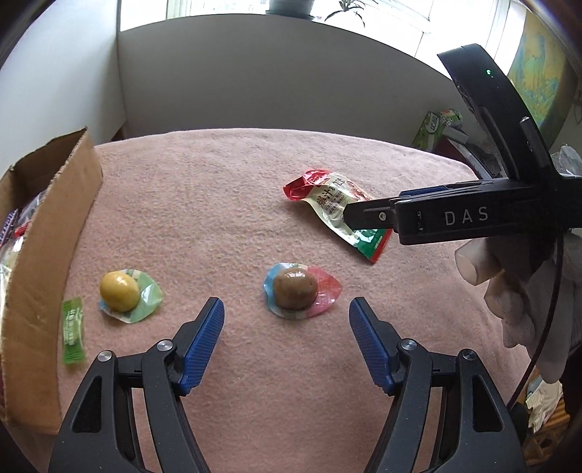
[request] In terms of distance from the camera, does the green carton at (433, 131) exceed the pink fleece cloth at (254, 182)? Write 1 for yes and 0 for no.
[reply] 1
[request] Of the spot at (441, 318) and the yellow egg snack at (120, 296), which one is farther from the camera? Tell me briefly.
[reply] The spot at (441, 318) is further.
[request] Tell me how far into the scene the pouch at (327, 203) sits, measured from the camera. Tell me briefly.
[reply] Roughly 18.1 centimeters from the viewpoint.
